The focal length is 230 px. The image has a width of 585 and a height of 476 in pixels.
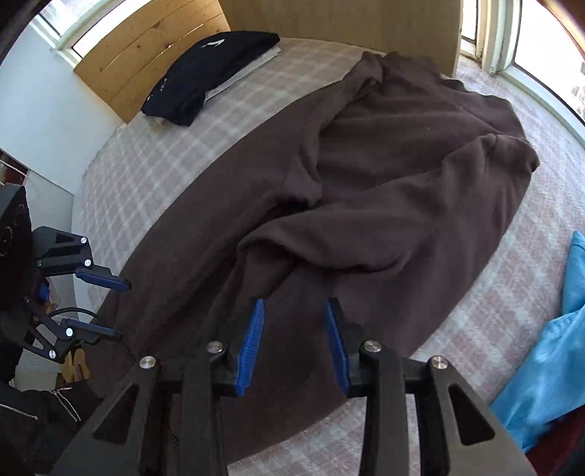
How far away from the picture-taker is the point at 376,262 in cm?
14.3

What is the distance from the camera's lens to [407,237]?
0.14 meters

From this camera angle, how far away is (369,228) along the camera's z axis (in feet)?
0.48

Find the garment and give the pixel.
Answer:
(366, 203)

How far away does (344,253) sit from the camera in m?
0.14

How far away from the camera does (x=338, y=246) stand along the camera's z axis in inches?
5.69

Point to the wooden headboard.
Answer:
(142, 57)

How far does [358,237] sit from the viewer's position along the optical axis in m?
0.14

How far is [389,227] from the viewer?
0.475 feet
